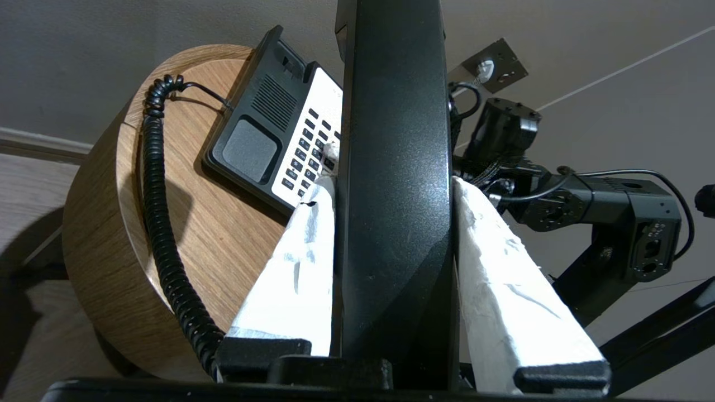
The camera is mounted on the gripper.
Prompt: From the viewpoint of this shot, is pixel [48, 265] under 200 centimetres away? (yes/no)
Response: Yes

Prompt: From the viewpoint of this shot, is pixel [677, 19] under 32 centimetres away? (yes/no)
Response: No

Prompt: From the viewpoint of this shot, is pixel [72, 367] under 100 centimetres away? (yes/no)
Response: Yes

